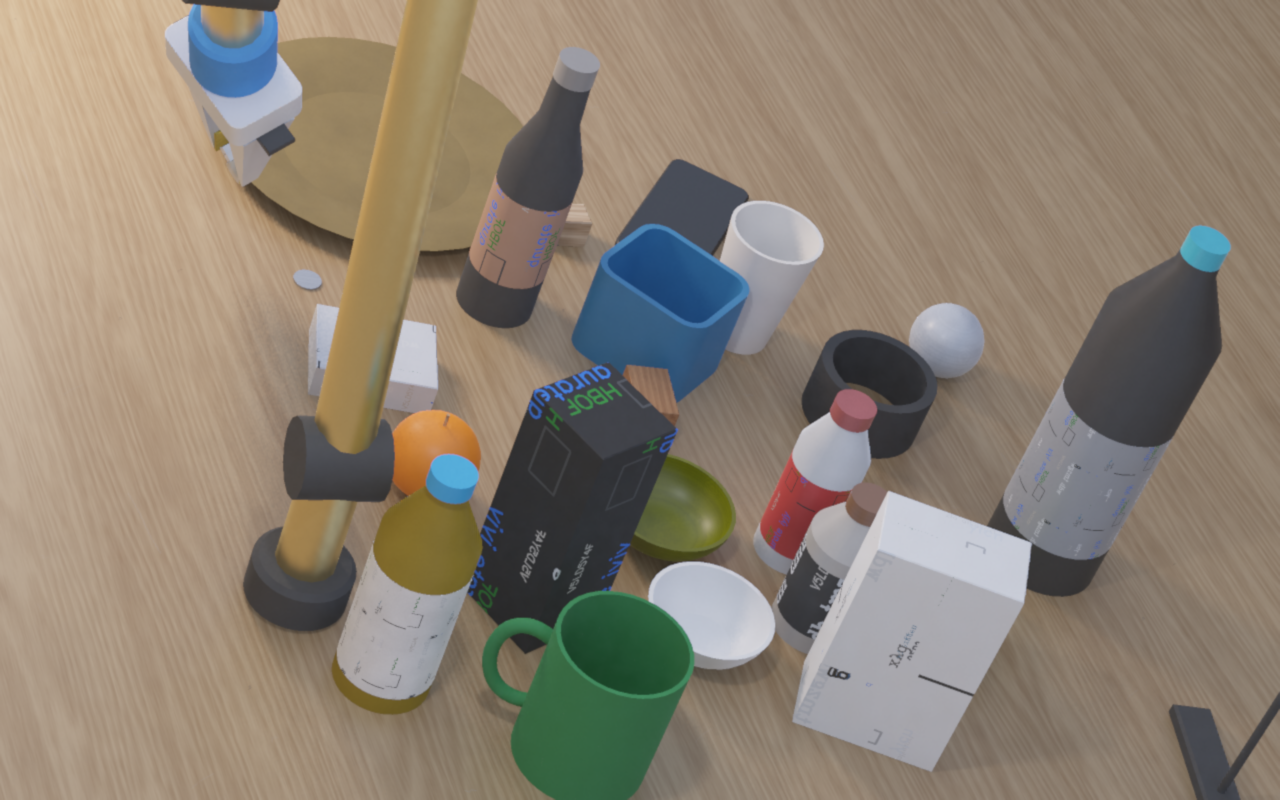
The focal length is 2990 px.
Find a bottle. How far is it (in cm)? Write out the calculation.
Position in the image: (410, 593)
Edge pixels: (365, 566), (463, 600)
Apparent span = √((463 − 365)² + (600 − 566)²) = 104 px
Physical span ≈ 6.5 cm
Depth = focal length × physical span / apparent span = 2990 × 6.5 / 104 = 186.9 cm
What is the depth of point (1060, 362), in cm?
242.9
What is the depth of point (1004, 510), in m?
2.203
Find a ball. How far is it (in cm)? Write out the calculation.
Position in the image: (948, 339)
Edge pixels: (925, 311), (973, 366)
Apparent span = √((973 − 925)² + (366 − 311)²) = 73 px
Physical span ≈ 5.7 cm
Depth = focal length × physical span / apparent span = 2990 × 5.7 / 73 = 233.5 cm
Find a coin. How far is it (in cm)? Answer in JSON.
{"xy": [307, 280], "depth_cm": 221.6}
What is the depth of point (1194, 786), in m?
2.096
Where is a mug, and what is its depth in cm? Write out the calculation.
Position in the image: (583, 716)
Edge pixels: (513, 728), (693, 667)
Apparent span = √((693 − 513)² + (728 − 667)²) = 190 px
Physical span ≈ 12.5 cm
Depth = focal length × physical span / apparent span = 2990 × 12.5 / 190 = 196.7 cm
